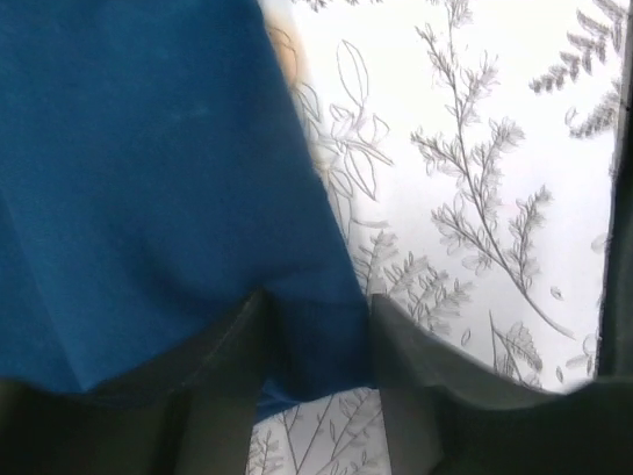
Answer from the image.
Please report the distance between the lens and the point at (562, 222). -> That's 14.9 centimeters.
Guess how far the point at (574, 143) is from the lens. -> Around 14.5 centimeters.
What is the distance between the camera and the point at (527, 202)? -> About 14.8 centimeters.
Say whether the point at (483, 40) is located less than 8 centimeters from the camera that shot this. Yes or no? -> no
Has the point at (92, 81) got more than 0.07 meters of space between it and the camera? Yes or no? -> yes
